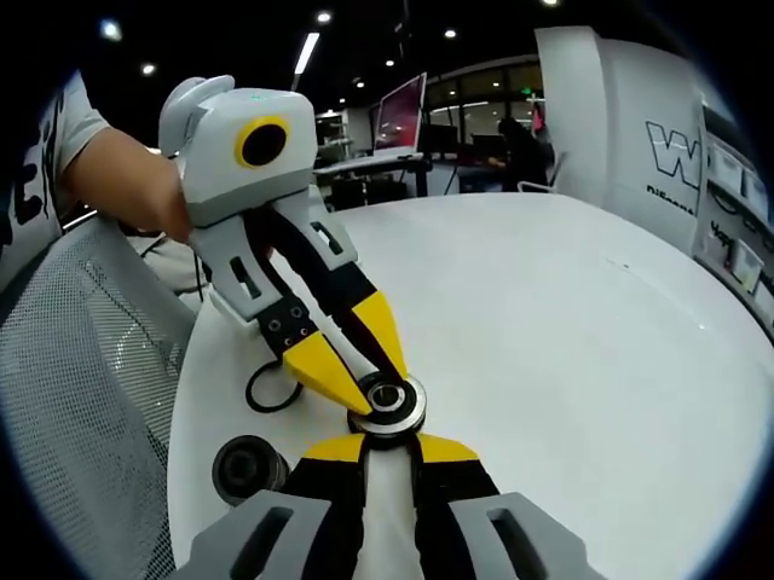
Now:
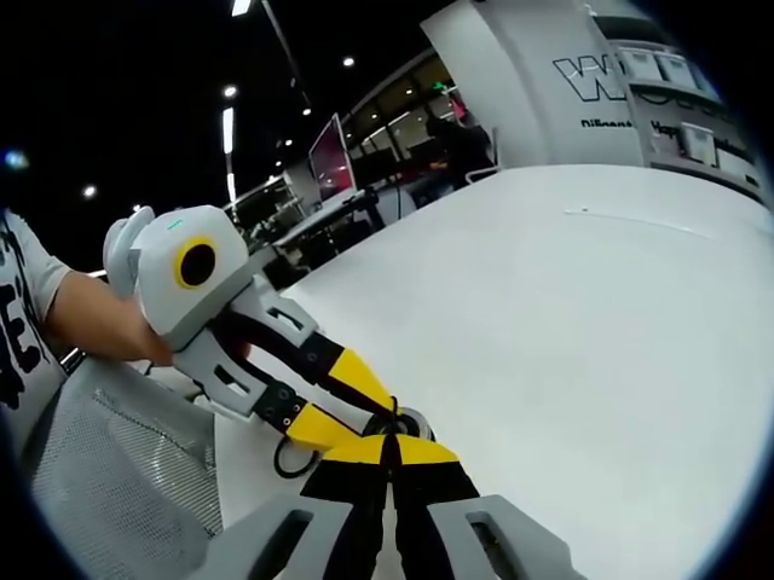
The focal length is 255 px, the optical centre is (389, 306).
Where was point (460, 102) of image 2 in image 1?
[542, 114]
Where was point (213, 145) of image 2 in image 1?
[286, 61]
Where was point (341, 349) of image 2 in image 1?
[373, 290]
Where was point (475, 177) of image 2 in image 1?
[527, 188]
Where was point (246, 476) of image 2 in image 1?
[211, 394]
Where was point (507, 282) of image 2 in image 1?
[540, 296]
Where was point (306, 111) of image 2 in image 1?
[389, 63]
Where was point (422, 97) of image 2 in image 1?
[507, 95]
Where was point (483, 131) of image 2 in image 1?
[551, 150]
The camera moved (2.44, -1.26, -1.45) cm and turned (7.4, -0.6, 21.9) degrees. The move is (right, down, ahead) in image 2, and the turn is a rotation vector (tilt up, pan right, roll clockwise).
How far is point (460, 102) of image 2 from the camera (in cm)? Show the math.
Match in image 1: (542, 114)
Lens distortion: too large to triangulate
Depth ≈ 172.0 cm
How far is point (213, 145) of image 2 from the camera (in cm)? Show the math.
Match in image 1: (286, 61)
Lens distortion: too large to triangulate
Depth ≈ 229.5 cm
